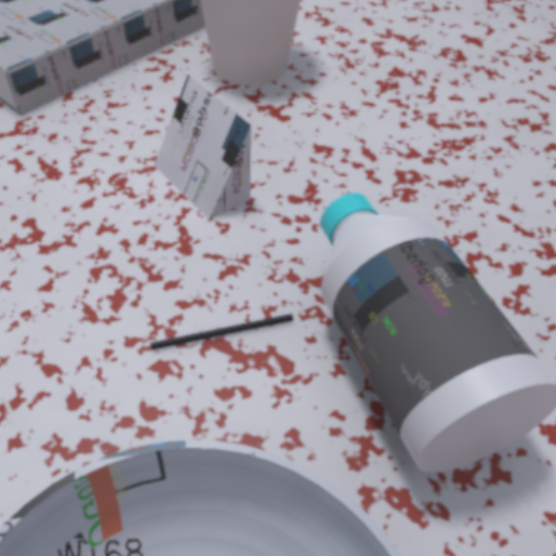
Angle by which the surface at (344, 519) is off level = 83°
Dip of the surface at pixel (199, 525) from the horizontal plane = 39°
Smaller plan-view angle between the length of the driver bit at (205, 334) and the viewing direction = 70°
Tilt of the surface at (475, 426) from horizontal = 90°
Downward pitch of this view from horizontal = 48°
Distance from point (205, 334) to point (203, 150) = 130 mm
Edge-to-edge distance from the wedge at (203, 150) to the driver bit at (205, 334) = 89 mm
